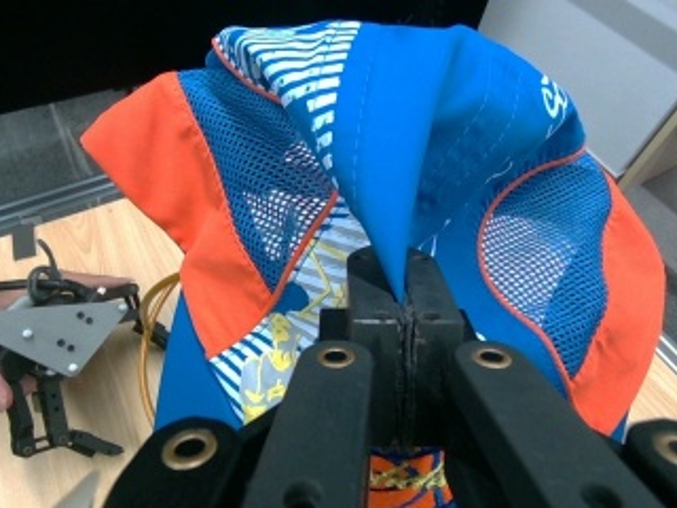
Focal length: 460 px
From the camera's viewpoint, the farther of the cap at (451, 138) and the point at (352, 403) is the cap at (451, 138).
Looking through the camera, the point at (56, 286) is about 12.8 in away.
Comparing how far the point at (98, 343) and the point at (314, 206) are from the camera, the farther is the point at (98, 343).
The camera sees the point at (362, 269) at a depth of 4.2 in.
